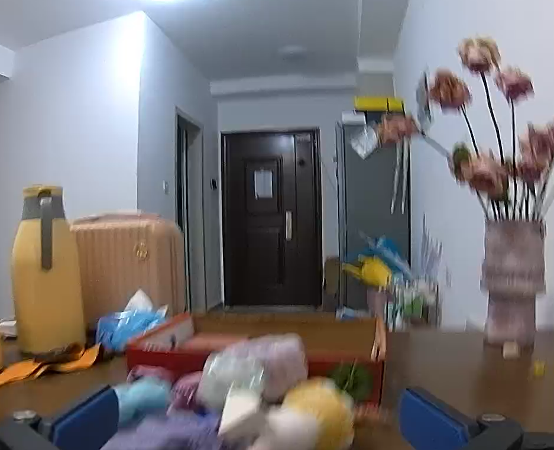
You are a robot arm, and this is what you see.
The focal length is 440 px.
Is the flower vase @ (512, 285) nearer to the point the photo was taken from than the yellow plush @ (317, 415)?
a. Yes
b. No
b
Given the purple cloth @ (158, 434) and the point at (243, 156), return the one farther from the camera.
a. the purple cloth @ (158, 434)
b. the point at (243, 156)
b
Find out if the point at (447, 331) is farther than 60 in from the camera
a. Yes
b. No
b
